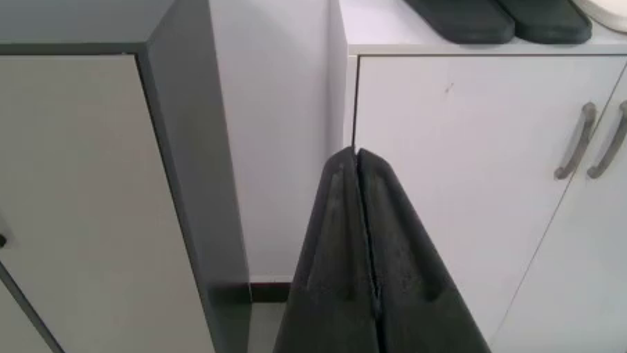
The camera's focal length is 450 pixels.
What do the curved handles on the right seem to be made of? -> The curved handles seem to be made of metal.
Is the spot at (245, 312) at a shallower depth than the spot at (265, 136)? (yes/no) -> No
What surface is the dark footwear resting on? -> A white cabinet top
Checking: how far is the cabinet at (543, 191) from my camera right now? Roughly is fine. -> 45 cm
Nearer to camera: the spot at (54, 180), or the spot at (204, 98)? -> The spot at (54, 180)
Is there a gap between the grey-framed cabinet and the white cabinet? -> Yes, there is a gap between the two cabinets.
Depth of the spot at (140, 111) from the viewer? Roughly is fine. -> 38 cm
